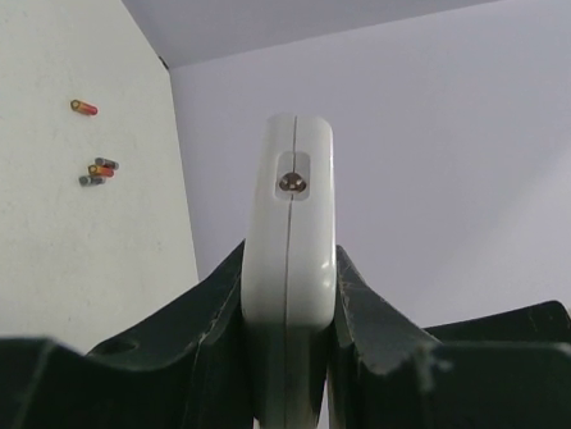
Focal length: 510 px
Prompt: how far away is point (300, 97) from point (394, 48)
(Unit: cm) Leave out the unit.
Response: 21.5

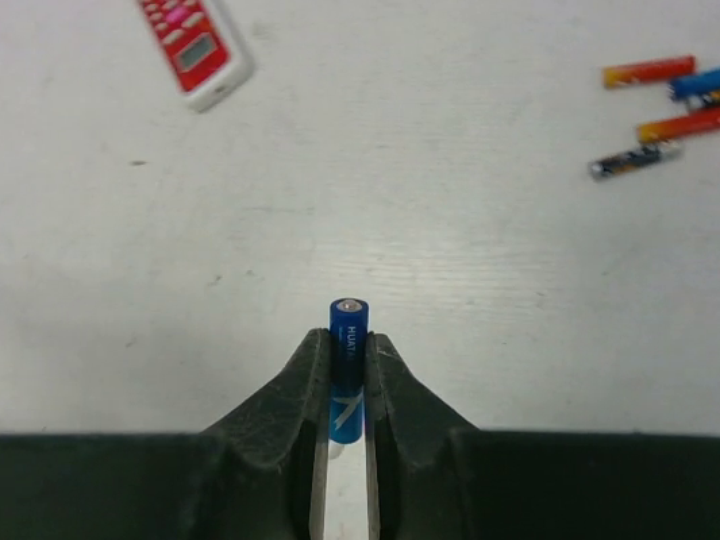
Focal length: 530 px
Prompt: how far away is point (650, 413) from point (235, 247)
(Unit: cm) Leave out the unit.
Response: 26.1

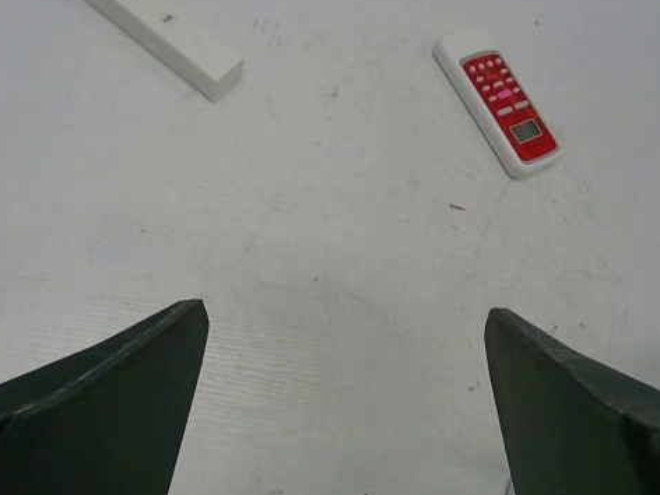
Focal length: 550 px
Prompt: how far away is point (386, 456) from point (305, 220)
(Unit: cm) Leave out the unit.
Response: 15.8

